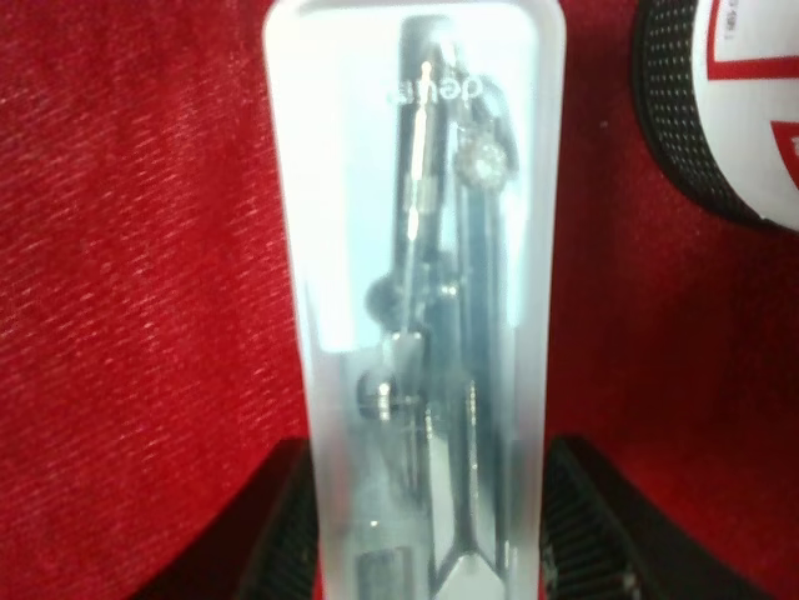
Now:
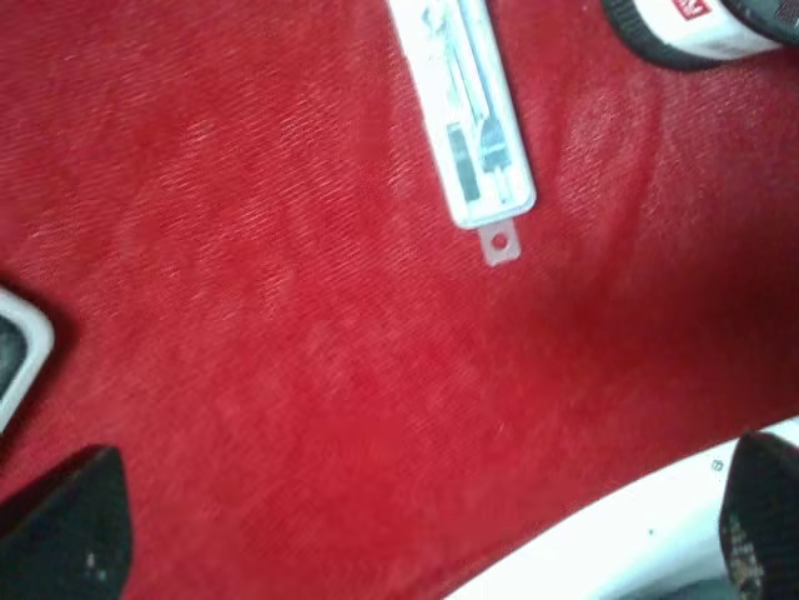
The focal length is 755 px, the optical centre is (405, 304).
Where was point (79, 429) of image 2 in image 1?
out of view
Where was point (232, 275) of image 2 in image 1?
out of view
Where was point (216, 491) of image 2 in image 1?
out of view
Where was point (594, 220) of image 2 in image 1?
hidden
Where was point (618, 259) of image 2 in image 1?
hidden
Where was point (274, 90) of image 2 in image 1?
[17, 284]
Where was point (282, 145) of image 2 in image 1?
[45, 375]
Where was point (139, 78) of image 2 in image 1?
out of view
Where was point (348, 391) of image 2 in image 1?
out of view
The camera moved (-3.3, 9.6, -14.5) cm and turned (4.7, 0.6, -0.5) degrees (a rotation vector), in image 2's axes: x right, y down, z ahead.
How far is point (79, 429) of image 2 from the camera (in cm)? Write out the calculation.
Match in image 1: out of view, so can't triangulate
Depth ~ 33.5 cm
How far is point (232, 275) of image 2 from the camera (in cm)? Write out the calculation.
Match in image 1: out of view, so can't triangulate
Depth ~ 32.8 cm
